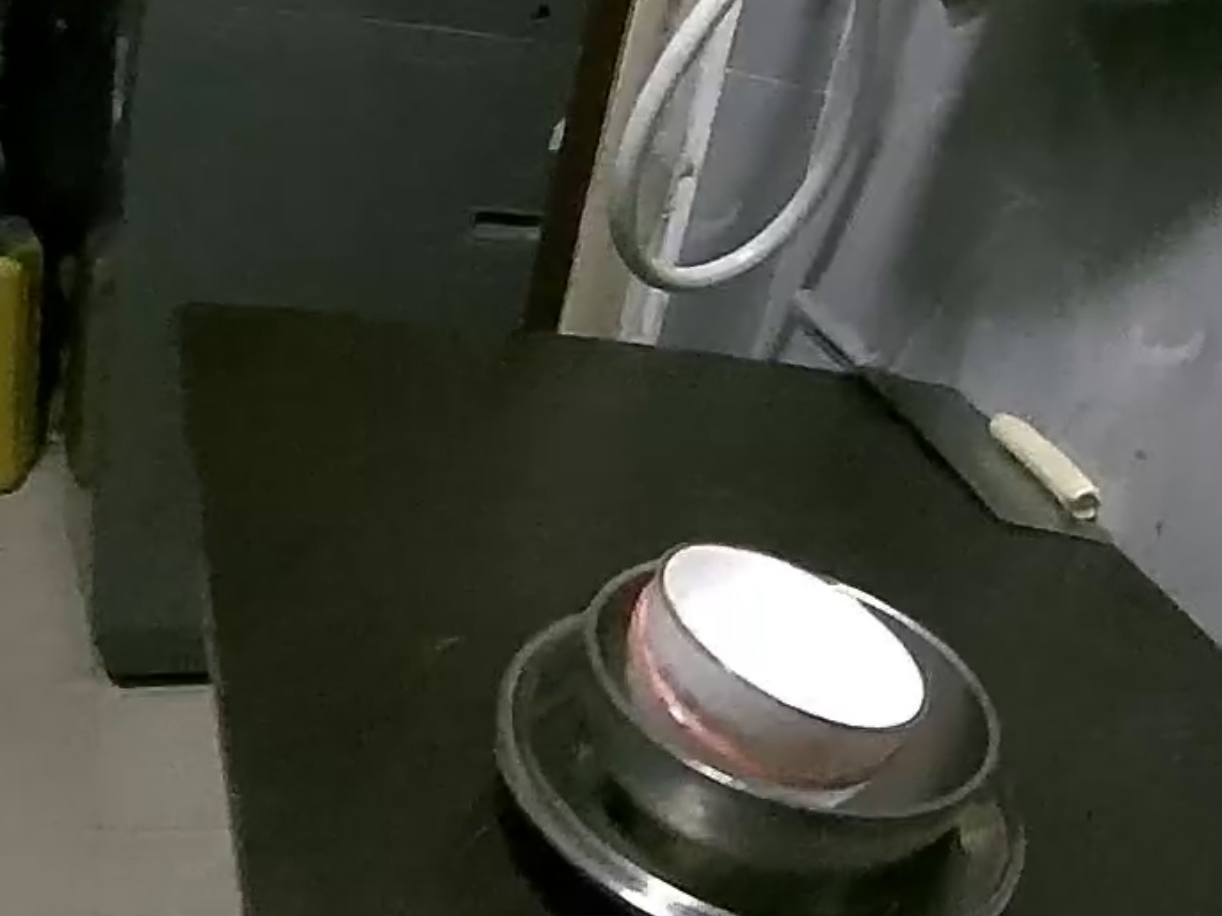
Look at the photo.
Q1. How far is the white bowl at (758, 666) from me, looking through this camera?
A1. It's 35.6 cm away.

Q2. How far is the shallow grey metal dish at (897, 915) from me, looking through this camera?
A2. It's 35.6 cm away.

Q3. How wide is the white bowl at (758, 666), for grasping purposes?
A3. I'd put it at 8.5 cm.

